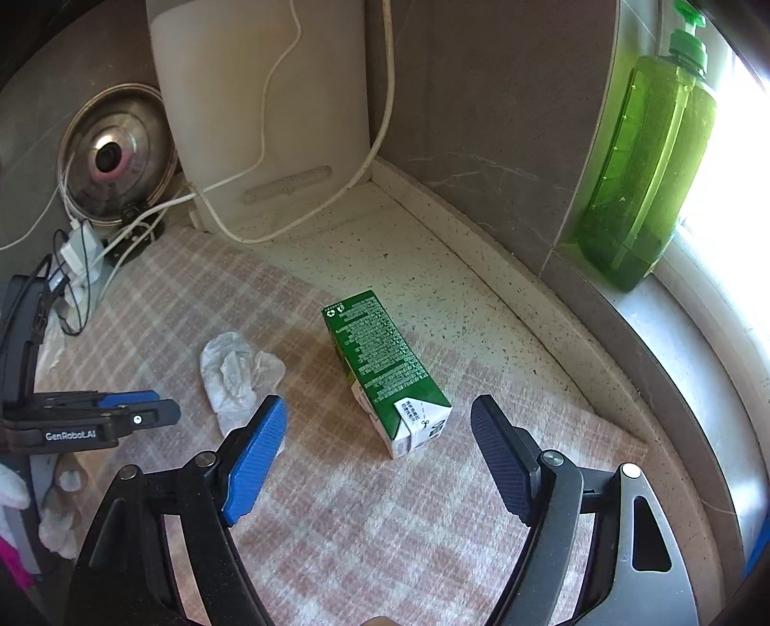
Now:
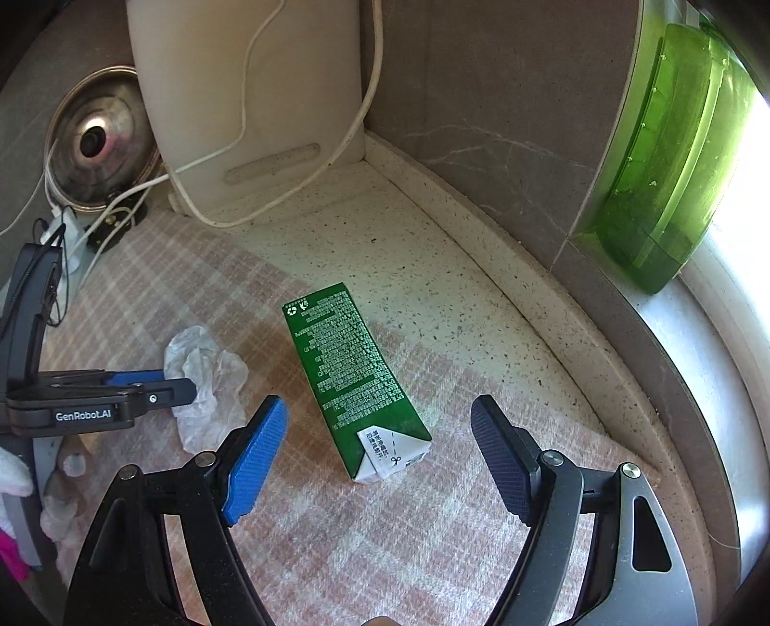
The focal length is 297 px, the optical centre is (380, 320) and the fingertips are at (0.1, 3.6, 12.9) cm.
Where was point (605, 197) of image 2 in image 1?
[584, 212]
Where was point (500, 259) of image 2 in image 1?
[496, 269]
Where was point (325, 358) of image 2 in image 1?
[363, 349]
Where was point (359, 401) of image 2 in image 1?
[394, 379]
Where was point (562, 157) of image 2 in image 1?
[546, 181]
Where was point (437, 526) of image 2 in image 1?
[456, 490]
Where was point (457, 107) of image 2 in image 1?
[457, 137]
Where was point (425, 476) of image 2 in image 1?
[443, 449]
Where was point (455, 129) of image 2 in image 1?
[455, 156]
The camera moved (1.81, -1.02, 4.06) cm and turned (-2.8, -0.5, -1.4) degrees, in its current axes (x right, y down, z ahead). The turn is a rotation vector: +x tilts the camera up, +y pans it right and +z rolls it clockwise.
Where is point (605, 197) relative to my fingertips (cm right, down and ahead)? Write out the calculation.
Same point in image 1: (584, 212)
Lens distortion: too large to triangulate
Depth by eye: about 15.7 cm
Right of the camera: about 16.5 cm
Down from the camera: about -9.0 cm
From the fingertips = (right, down, depth) - fingertips = (16.5, -9.0, 15.7) - (0.1, 3.6, 12.9) = (16.4, -12.6, 2.8) cm
Between the fingers? no
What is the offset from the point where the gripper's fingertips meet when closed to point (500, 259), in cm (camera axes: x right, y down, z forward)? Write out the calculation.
Same point in image 1: (496, 269)
Lens distortion: small
Without the rotation = (496, 269) rotated by (2.8, 0.5, 1.4) degrees = (502, 257)
Disparity in x = 502 - 500 = 2 px, too small to triangulate
Depth by eye: about 24.7 cm
Right of the camera: about 10.7 cm
Down from the camera: about -5.4 cm
From the fingertips = (right, down, depth) - fingertips = (10.7, -5.4, 24.7) - (0.1, 3.6, 12.9) = (10.6, -9.0, 11.8) cm
Between the fingers? no
